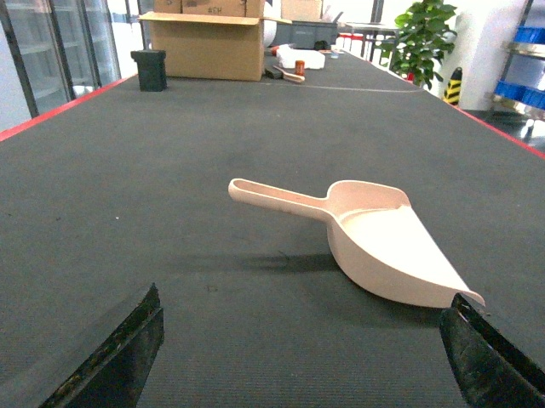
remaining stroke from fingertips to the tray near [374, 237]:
32.0cm.
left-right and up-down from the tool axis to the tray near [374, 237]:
Right 12.4cm / down 20.6cm.
